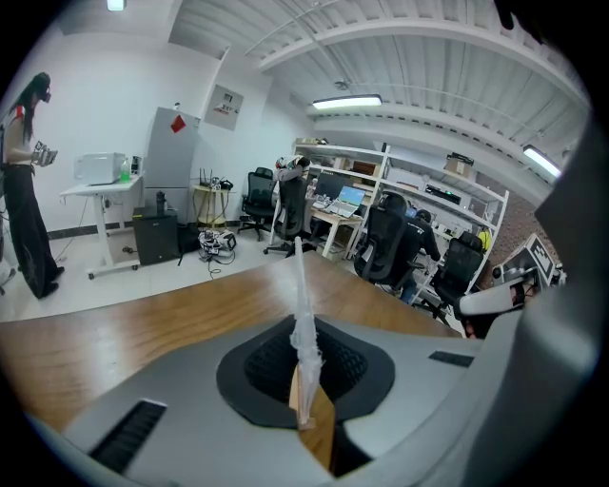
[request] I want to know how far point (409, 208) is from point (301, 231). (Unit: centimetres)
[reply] 160.6 cm
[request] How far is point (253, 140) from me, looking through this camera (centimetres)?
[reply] 207.9 cm
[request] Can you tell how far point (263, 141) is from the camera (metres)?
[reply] 2.283 m
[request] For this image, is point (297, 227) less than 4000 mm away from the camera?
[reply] yes
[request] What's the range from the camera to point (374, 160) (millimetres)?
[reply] 2348 mm
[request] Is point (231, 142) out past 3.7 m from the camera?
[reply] no
